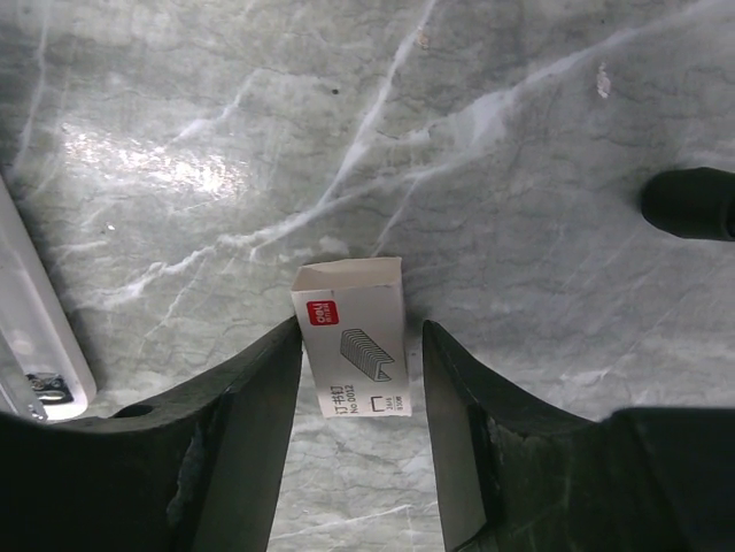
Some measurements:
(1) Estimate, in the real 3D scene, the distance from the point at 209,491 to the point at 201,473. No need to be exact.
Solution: 4 millimeters.
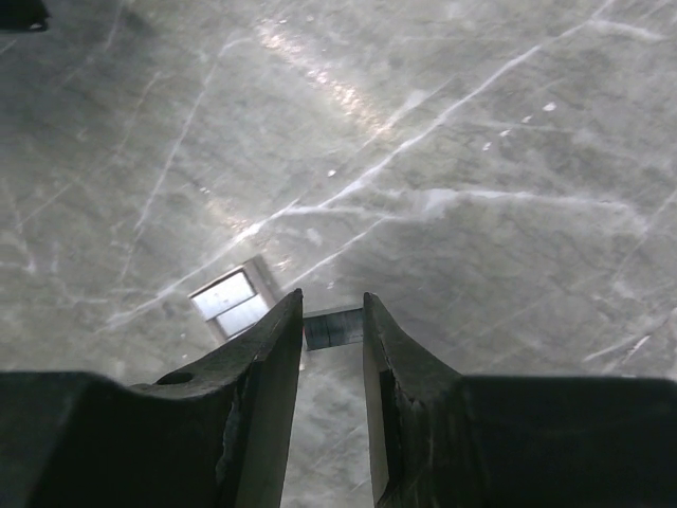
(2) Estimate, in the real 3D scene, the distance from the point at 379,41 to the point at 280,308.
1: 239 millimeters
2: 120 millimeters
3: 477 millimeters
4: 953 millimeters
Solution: 2
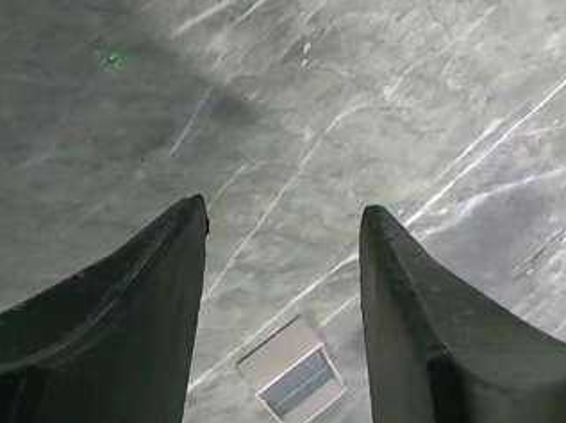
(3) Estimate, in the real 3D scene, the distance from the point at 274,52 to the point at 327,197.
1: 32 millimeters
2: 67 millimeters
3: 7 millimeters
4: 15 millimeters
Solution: 2
